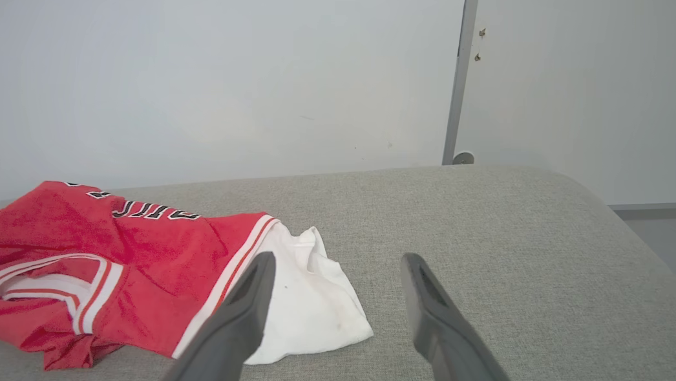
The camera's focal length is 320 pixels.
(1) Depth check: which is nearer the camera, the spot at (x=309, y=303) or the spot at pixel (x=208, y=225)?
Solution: I'd say the spot at (x=309, y=303).
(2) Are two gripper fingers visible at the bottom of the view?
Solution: Yes, two gripper fingers are visible there.
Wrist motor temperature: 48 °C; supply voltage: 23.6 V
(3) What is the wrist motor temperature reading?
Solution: 48 °C
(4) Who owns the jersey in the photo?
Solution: Can't tell from the photo.
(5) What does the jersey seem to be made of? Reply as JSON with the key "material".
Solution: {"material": "fabric"}
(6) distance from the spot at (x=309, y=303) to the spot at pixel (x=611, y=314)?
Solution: Roughly 23.6cm in a straight line.
